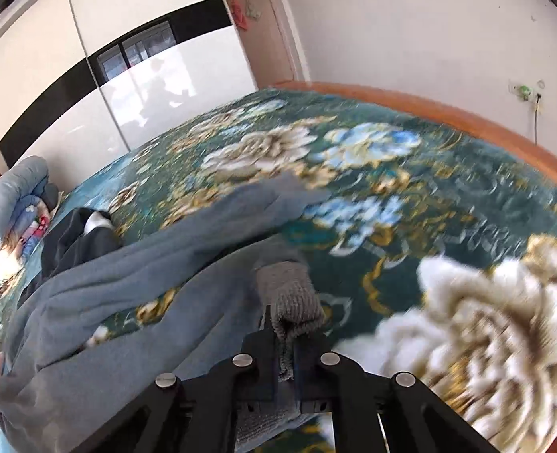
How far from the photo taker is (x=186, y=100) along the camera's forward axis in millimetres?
1487

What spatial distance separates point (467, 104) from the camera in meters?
1.10

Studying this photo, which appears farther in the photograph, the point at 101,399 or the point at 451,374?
the point at 101,399

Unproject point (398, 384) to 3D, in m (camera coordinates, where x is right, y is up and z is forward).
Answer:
(0.038, -0.048, 0.058)

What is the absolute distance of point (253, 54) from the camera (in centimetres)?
265.9

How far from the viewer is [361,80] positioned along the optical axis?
1.99m

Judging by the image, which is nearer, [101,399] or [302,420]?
[302,420]

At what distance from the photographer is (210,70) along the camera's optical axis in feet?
4.71

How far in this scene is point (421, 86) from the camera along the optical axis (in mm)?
1395

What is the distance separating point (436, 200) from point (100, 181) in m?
1.33

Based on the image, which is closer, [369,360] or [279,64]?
[369,360]

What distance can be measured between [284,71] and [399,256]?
344.5 centimetres

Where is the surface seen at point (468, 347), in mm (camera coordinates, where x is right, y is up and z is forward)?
(145, -88, 129)

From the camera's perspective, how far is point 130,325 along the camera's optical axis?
0.808ft

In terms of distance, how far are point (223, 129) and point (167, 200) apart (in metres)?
0.42

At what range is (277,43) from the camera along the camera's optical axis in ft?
8.58

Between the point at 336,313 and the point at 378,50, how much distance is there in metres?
2.23
